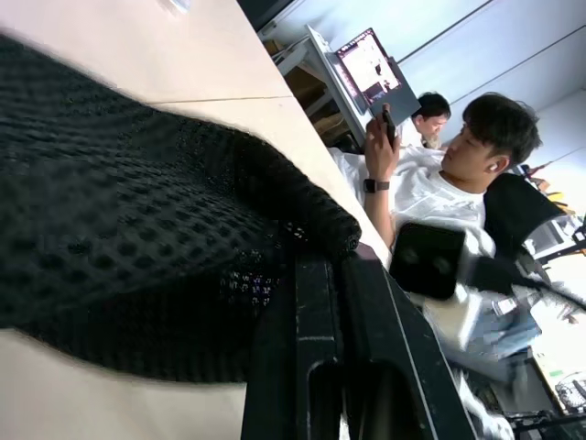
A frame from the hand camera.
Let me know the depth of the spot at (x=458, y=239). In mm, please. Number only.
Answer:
181
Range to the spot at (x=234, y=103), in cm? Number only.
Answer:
45.9
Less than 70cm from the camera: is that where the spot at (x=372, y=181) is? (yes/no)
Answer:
No.
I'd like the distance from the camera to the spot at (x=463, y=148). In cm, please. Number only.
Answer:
96.6
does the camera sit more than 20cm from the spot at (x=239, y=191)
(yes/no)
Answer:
No.
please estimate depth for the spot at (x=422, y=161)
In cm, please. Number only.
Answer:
110.4
